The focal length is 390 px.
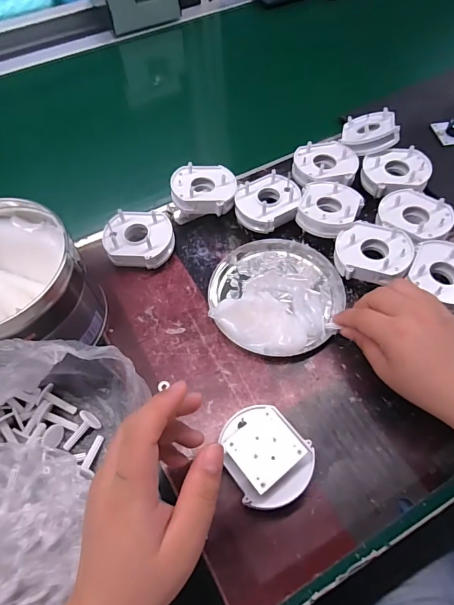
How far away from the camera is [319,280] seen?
0.399m

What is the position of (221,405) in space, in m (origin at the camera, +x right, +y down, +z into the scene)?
(-0.005, 0.089, 0.339)

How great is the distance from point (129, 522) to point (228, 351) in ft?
0.608

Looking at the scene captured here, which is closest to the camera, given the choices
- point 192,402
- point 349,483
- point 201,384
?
point 192,402

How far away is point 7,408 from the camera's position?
1.074 ft

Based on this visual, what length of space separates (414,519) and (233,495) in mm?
135

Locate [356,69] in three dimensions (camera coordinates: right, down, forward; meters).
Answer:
(0.244, -0.441, 0.743)

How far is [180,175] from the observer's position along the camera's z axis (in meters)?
0.437

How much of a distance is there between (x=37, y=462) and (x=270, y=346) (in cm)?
20.8

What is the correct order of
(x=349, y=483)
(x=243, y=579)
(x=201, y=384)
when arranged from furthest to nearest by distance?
(x=201, y=384) → (x=349, y=483) → (x=243, y=579)

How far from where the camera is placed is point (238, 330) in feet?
1.174

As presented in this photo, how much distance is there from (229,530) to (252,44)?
85.3 centimetres

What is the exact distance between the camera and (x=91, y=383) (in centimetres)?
34.0

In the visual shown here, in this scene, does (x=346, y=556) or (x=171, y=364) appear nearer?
(x=346, y=556)

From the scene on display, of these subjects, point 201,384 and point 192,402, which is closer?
point 192,402

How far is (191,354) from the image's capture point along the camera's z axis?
0.364 metres

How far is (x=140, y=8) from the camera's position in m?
0.656

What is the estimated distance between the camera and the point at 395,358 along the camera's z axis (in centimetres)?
29.5

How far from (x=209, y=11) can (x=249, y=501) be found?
0.842 meters

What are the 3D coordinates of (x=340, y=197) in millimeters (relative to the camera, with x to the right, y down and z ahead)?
(120, -110, 416)

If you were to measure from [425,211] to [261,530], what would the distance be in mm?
336

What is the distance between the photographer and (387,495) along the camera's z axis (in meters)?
0.299
